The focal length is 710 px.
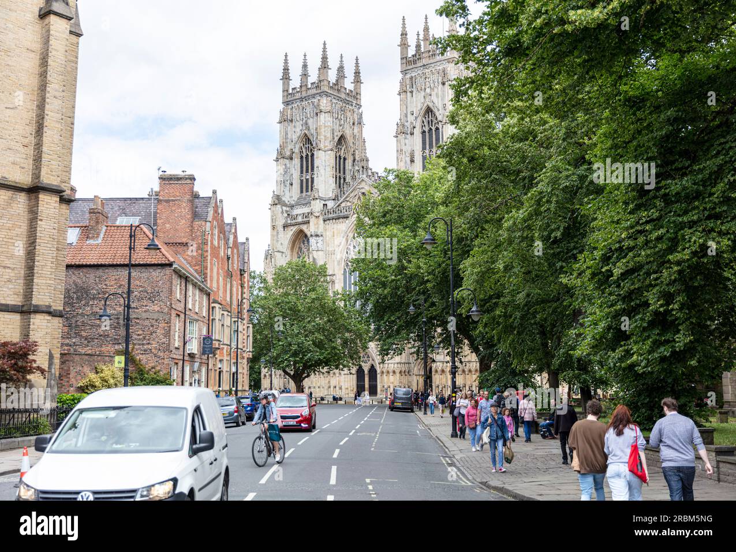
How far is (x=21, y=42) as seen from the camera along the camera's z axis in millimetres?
26885

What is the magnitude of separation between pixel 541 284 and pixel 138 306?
22.4 metres

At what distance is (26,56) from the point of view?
26932 millimetres

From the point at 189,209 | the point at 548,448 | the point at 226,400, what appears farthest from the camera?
the point at 189,209

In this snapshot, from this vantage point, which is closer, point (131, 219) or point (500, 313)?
point (500, 313)

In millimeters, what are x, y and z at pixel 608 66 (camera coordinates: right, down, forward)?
(4428, -3850, 13161)

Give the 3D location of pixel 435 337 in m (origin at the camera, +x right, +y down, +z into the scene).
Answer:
(4.77, 4.35, 50.55)

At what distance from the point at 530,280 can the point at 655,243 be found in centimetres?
994

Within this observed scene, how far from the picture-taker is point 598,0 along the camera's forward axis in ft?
38.8

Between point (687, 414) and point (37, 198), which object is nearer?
point (687, 414)

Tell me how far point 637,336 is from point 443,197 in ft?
59.2

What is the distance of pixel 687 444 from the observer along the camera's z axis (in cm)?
907

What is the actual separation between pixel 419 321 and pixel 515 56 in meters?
36.1

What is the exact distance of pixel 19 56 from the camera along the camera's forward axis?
26791 mm

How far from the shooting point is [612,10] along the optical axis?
1129cm

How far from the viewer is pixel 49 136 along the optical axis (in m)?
26.7

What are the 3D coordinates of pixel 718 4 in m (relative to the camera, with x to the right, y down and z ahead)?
(6.27, -4.85, 12.78)

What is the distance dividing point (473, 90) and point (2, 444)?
16.3 meters

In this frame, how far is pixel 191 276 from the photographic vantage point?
41471 millimetres

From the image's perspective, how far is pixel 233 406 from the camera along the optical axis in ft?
111

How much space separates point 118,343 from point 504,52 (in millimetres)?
28450
